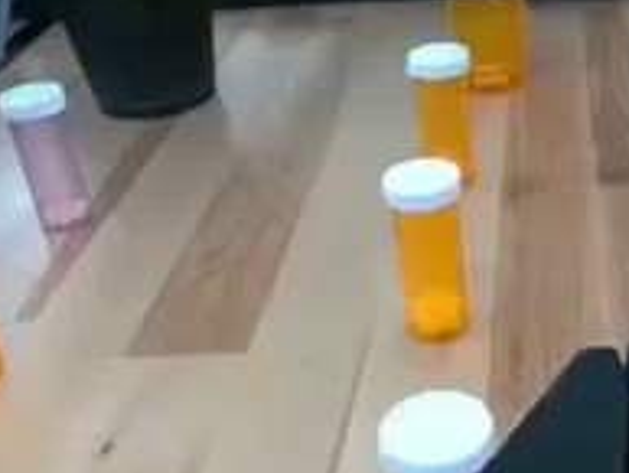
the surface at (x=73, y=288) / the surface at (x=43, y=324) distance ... 0.9 inches
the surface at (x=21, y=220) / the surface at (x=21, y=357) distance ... 4.6 inches
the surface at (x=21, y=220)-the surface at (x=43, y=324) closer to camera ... The surface at (x=43, y=324)
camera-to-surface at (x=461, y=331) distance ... 14.9 inches
